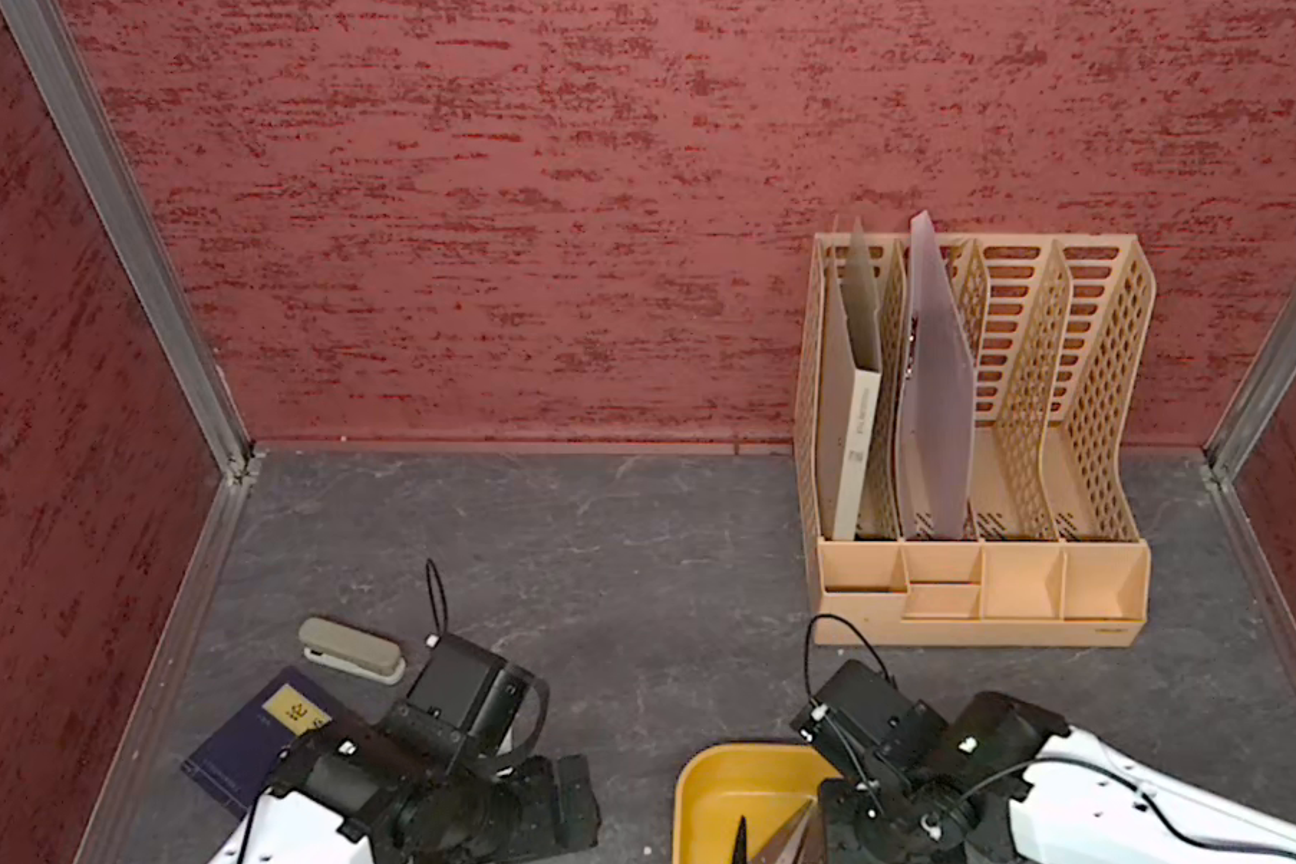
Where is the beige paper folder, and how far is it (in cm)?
(851, 360), 87.7 cm
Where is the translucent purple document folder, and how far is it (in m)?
(937, 481), 1.191 m
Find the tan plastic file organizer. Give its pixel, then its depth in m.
(979, 415), 1.237 m
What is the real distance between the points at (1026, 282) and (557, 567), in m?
0.579
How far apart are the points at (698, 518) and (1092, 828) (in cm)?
70.4
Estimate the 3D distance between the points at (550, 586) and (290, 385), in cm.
39.9
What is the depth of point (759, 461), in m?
1.237
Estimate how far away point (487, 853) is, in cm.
69.5
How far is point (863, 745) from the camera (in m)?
0.631
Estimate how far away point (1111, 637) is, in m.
1.053
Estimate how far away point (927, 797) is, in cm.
57.8
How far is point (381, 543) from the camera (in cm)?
115.2
